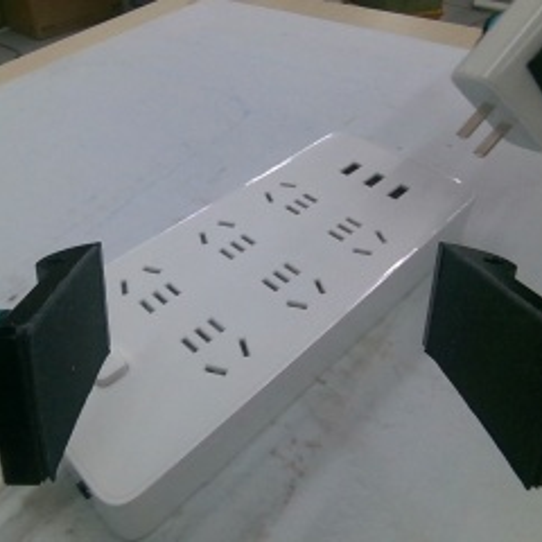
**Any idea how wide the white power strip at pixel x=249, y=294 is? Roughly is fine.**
9 cm

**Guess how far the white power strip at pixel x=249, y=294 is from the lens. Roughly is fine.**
19 cm

